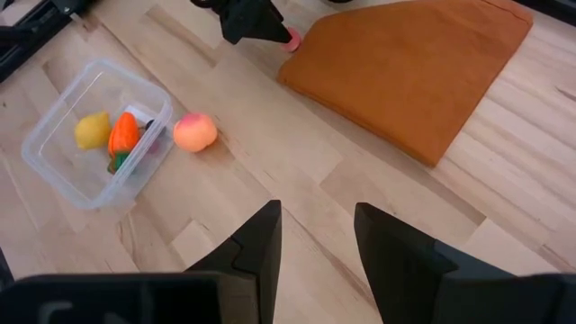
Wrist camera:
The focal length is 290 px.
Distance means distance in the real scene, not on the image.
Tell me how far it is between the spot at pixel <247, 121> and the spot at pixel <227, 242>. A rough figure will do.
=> ~339 millimetres
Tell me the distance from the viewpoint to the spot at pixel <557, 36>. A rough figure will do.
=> ~348 millimetres
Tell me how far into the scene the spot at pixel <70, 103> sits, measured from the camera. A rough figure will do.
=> ~403 millimetres
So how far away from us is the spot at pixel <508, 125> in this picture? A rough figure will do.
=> ~329 millimetres
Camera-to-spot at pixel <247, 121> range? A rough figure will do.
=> ~400 millimetres
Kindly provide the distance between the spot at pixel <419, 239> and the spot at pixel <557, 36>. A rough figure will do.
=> ~435 millimetres
